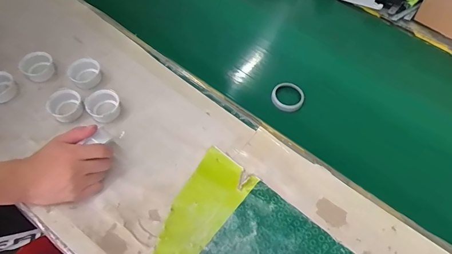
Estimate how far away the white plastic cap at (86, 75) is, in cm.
60.6
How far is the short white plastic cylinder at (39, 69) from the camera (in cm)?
61.3
